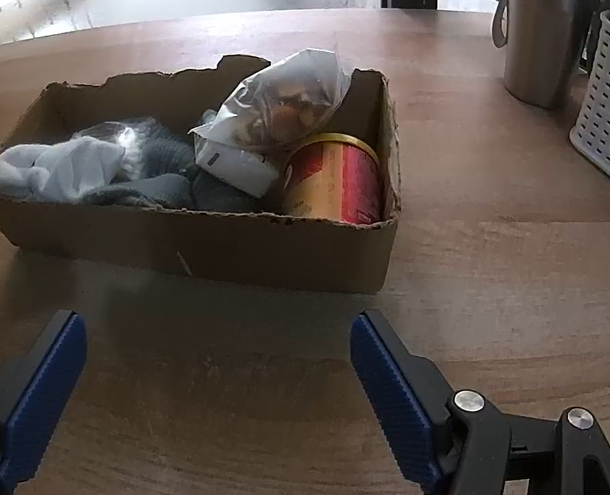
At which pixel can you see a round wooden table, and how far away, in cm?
(465, 273), 24.6 cm

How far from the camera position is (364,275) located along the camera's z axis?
0.218 metres

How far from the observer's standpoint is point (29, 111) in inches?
10.09

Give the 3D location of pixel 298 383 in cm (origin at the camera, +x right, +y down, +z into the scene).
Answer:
(-0.1, 7.0, 21.2)

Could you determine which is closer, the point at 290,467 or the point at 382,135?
the point at 290,467

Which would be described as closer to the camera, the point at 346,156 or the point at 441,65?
the point at 346,156

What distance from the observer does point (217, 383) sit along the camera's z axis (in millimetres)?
212

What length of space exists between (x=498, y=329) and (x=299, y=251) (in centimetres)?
12.6

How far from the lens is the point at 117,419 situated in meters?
0.197

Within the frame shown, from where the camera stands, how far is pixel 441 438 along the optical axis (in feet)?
0.248

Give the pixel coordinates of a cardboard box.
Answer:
(225, 249)

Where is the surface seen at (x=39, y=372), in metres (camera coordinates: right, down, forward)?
(-0.056, 0.030, 0.077)

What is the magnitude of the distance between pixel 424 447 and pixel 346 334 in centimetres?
15.2

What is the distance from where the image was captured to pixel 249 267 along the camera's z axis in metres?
0.224

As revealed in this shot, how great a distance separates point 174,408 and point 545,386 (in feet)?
0.659

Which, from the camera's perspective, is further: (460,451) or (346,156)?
(346,156)

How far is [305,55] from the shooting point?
195mm

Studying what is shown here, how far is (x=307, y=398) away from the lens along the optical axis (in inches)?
8.16

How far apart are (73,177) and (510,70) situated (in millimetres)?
369

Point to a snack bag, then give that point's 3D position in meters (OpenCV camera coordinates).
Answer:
(287, 101), at (-0.008, -0.076, 0.213)

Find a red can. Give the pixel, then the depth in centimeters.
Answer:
[338, 183], 21.0 centimeters
